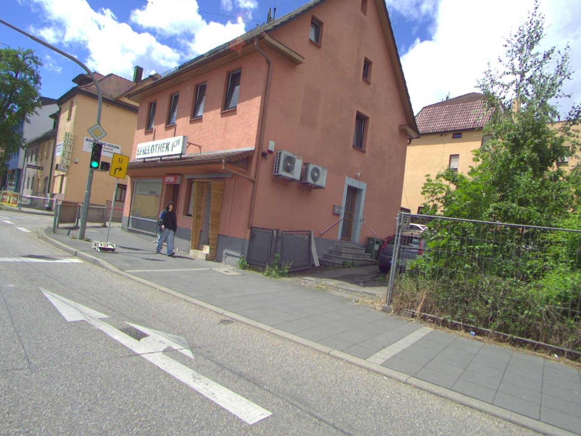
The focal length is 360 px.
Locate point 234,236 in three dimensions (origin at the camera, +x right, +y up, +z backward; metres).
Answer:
(-1.67, -0.55, -10.90)

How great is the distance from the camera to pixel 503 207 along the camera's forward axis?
736 cm

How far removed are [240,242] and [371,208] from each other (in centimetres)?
660

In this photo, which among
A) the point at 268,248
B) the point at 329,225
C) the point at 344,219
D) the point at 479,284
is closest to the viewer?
the point at 479,284

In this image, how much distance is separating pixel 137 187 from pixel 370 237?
10890 mm

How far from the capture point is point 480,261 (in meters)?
6.74

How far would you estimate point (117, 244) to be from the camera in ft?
41.8

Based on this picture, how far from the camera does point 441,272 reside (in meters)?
6.77

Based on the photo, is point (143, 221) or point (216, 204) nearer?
point (216, 204)

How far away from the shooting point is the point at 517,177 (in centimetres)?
779

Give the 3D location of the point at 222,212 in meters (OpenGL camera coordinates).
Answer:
(-2.15, 0.16, -11.52)

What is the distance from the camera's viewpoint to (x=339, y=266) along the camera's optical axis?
12.3m

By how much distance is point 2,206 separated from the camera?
80.4ft

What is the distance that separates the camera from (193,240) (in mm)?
12262

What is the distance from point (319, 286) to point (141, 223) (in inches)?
415

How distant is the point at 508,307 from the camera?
19.7 ft

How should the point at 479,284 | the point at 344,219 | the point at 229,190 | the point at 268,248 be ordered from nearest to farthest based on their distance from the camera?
the point at 479,284 → the point at 268,248 → the point at 229,190 → the point at 344,219

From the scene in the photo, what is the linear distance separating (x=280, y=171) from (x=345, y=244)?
457 cm

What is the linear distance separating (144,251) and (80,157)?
741 inches

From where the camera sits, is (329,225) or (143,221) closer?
(329,225)

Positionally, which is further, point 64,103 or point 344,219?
point 64,103

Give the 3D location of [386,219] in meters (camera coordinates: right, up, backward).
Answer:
(4.32, -0.06, -15.87)

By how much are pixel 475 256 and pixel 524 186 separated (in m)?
2.20
